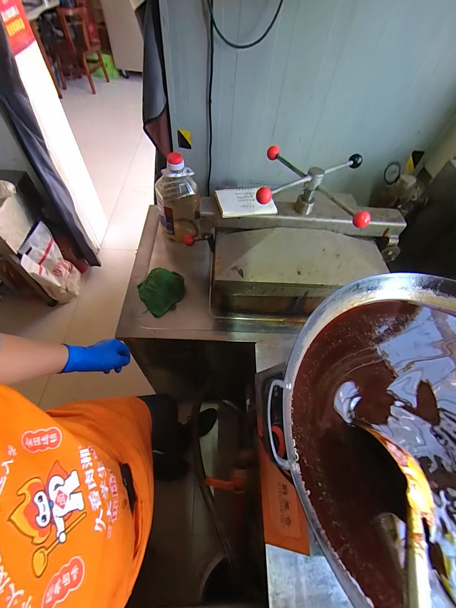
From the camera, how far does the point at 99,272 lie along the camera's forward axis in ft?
6.633

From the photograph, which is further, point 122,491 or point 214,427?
point 214,427

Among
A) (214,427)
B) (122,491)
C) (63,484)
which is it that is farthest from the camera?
(214,427)

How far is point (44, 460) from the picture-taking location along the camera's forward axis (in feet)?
0.825

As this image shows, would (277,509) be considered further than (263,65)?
No

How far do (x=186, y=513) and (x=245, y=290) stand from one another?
3.602 ft

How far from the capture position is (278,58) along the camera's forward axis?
2.237ft

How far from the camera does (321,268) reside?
64.0cm

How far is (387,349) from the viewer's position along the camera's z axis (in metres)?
0.396

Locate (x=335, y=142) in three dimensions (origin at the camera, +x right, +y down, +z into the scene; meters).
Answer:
(0.375, -0.564, 0.892)

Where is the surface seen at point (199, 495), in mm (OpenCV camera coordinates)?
(-128, 874, 1166)

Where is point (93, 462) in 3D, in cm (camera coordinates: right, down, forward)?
(-16.1, 18.9, 30.5)

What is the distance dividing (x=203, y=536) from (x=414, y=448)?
1119 millimetres

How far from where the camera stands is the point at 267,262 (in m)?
0.632

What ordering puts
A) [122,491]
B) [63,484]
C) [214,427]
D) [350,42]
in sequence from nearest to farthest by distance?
[63,484] → [122,491] → [350,42] → [214,427]

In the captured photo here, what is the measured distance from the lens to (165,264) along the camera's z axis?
86.9cm

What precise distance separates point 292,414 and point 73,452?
261 mm

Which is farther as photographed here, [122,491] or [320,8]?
[320,8]

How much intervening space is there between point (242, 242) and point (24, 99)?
140.9 cm

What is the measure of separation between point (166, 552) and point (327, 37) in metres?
1.806

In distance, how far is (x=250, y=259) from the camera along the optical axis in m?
0.635

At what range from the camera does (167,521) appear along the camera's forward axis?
1.110 m

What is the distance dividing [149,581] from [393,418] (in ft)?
3.941
